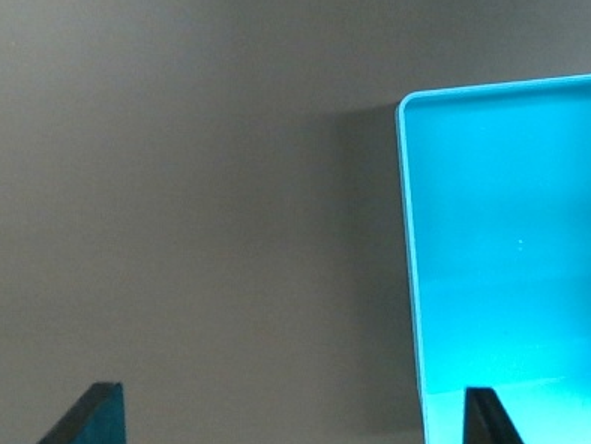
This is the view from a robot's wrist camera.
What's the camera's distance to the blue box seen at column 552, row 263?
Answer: 54.5cm
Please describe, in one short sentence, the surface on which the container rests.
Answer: The container rests on a plain, smooth, dark grey surface.
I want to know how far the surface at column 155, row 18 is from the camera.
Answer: 51.2cm
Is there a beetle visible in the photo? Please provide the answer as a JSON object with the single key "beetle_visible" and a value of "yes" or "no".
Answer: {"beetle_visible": "no"}
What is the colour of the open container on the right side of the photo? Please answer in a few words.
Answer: Bright blue
